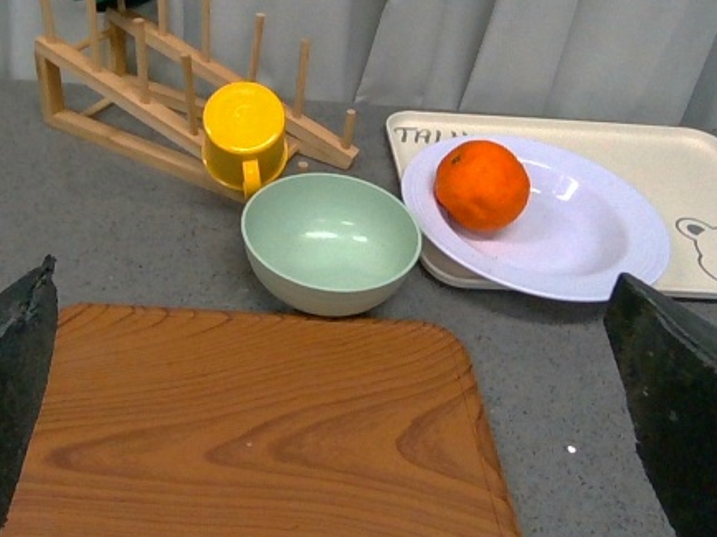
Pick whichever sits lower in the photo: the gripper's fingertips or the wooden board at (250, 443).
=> the wooden board at (250, 443)
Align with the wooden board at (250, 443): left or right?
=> left
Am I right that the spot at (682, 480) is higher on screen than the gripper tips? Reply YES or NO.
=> NO
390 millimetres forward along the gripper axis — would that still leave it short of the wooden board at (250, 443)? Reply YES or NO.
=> NO
